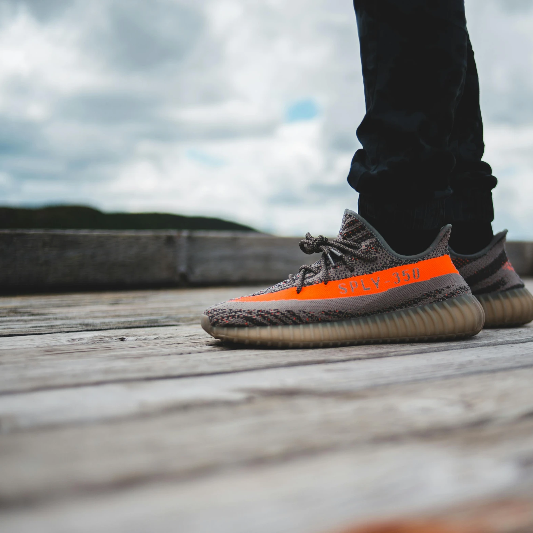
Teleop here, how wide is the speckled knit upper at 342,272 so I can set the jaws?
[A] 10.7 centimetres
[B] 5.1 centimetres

A

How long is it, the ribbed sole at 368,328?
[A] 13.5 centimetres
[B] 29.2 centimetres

B

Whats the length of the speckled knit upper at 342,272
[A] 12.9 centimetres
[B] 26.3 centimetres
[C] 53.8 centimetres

B

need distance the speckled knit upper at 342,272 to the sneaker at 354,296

2.9 centimetres

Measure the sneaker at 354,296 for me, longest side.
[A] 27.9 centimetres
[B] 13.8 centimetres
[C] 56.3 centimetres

A

